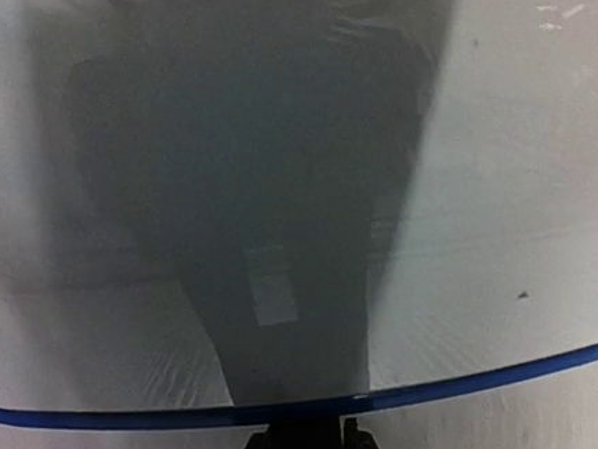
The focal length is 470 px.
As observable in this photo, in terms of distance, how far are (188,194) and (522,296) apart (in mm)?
69

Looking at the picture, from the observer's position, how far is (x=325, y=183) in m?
0.078

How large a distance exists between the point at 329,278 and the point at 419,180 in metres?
0.024

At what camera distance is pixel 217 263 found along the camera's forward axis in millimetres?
84

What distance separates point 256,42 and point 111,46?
2.3 cm

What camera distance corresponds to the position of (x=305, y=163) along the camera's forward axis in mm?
77

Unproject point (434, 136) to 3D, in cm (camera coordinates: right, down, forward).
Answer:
(2.3, -1.5, 7.5)

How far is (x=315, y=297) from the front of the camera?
0.088m

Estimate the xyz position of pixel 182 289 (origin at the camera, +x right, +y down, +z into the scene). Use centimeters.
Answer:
(-2.2, 1.2, 8.6)

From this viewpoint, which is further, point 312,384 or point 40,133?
point 312,384

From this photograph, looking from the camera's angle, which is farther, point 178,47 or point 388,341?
point 388,341

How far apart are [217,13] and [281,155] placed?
2.5 centimetres

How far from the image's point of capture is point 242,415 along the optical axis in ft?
0.321

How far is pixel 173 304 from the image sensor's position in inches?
3.45

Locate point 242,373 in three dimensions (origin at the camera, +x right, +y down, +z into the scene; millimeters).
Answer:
(-12, 31, 94)

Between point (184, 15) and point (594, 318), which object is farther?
point (594, 318)

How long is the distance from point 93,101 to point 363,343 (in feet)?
0.223

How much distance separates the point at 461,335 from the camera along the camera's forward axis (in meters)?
0.093

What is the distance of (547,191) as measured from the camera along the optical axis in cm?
8.0

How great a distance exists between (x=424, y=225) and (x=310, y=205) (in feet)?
0.069

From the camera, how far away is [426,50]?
6.9 centimetres
